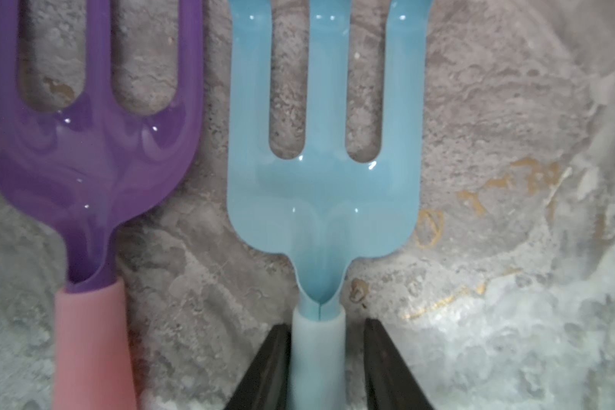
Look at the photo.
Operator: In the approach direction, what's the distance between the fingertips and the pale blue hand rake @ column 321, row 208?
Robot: Approx. 0.5 in.
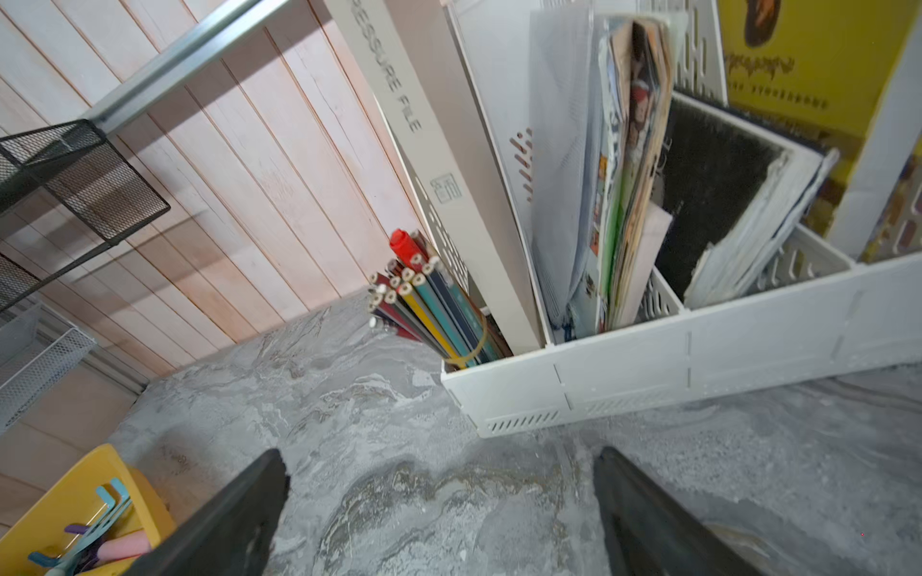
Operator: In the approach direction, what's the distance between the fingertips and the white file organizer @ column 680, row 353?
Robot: Approx. 4.2 in.
